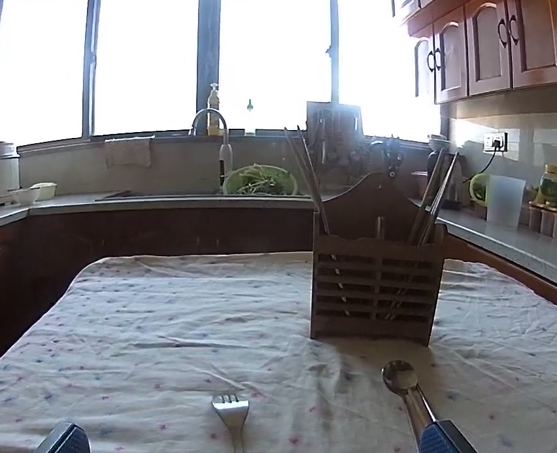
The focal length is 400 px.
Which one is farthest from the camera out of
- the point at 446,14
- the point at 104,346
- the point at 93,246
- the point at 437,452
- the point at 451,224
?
the point at 446,14

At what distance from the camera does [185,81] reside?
6.654 feet

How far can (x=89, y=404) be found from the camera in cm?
27.8

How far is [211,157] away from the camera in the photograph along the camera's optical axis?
6.156 ft

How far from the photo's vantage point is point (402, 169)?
1.857 m

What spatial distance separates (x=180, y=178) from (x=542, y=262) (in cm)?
157.7

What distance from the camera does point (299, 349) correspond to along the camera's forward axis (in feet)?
1.313

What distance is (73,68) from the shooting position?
1938mm

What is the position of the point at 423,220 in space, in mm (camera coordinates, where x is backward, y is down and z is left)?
(-458, -12, -171)

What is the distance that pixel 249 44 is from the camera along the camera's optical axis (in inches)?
79.51

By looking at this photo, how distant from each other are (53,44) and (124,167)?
952 mm

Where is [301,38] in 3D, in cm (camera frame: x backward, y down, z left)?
(-203.6, -103.2, -13.7)

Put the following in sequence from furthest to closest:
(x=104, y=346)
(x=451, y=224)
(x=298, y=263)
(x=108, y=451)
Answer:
(x=451, y=224) > (x=298, y=263) > (x=104, y=346) > (x=108, y=451)

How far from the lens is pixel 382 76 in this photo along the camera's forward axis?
208.8 cm

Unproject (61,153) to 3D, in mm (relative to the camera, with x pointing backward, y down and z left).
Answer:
(-1835, -419, 1082)

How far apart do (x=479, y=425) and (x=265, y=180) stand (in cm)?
145.7

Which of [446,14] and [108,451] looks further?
[446,14]

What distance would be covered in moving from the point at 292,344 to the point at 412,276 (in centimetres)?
14.9

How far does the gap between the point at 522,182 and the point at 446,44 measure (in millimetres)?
836

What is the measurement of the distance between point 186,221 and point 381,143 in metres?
0.944

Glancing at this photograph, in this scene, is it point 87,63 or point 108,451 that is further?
point 87,63

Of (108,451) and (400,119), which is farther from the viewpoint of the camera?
(400,119)

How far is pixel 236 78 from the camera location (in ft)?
6.663
